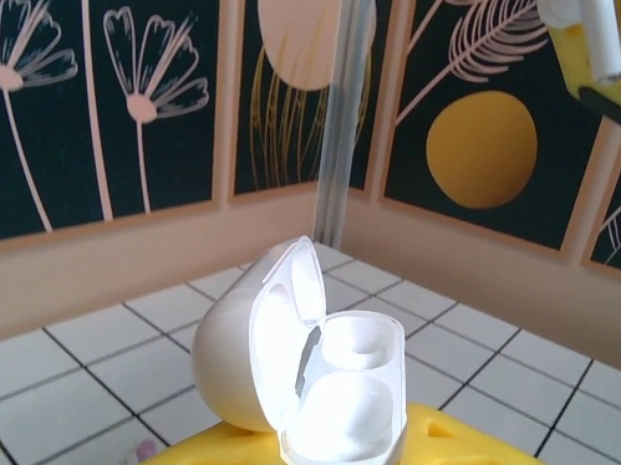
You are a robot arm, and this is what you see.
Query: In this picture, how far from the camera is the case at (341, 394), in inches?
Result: It's 3.4 in away.
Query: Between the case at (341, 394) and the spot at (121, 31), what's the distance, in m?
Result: Just about 0.580 m.
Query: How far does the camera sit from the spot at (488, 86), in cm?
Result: The spot at (488, 86) sits about 73.7 cm away.
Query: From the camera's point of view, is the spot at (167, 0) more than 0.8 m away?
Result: No
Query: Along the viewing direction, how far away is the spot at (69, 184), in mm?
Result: 565 mm or so.
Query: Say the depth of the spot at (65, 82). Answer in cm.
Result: Looks like 53.2 cm.
